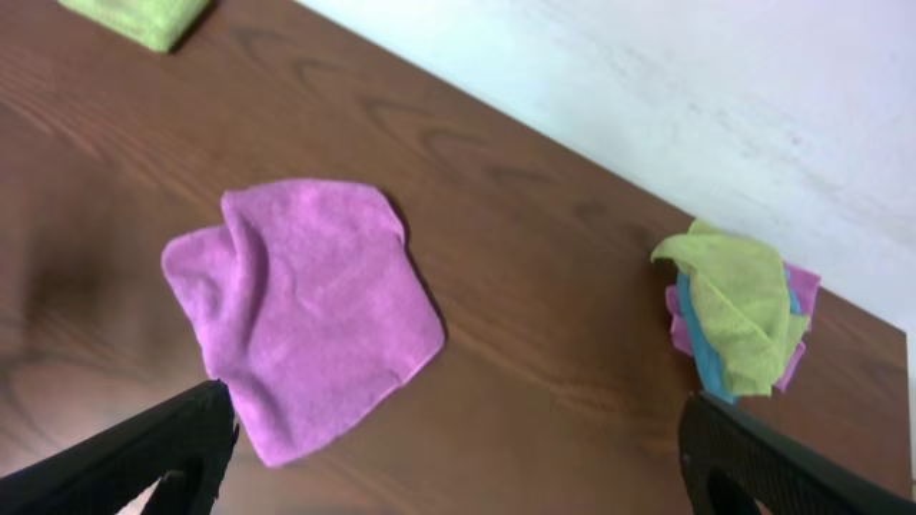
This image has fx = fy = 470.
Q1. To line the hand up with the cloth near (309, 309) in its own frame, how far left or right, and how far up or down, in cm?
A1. left by 16.2; down by 19.7

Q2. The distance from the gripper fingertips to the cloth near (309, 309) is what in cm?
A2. 44.9

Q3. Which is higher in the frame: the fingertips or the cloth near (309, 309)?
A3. the cloth near (309, 309)

